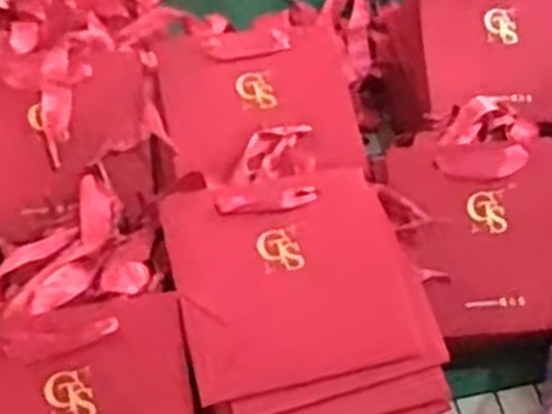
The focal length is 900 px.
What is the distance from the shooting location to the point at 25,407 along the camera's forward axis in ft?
1.852

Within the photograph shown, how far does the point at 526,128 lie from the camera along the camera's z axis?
0.667 m

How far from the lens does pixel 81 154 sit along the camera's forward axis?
26.77 inches

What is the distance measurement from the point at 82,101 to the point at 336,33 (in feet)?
0.938

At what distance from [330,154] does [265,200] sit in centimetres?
8.5

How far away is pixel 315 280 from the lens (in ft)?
1.892

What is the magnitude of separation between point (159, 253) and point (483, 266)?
0.224m

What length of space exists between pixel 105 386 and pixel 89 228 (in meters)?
0.112

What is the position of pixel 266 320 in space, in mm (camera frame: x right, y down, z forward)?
(-4, 71, 564)

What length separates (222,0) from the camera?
2.991ft

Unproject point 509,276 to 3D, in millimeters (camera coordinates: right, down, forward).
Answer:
(166, 49, 622)

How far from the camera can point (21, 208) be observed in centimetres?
66.3

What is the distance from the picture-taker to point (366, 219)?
597 mm

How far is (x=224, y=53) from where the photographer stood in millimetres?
700

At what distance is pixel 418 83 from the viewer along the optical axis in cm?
75.0

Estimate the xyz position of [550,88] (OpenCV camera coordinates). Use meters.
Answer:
(0.232, -0.100, 0.745)
